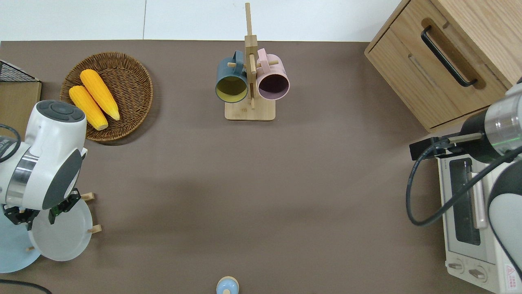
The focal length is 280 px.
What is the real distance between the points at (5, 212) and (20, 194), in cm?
22.2
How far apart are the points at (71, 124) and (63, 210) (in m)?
0.32
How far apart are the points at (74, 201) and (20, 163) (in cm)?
28.1
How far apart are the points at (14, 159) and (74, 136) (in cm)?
8.6
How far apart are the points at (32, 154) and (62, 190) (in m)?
0.07
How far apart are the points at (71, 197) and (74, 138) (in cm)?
25.2
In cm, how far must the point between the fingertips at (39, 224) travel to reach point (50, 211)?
4.1
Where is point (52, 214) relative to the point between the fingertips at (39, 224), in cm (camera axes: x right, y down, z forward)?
3.4, -2.5, -0.6
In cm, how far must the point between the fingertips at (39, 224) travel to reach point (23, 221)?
5.5
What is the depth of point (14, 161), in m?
0.40
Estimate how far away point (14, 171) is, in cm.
39.9
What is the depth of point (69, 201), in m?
0.65
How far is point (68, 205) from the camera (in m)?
0.65
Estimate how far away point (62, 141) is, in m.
0.45
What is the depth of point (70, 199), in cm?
64.4
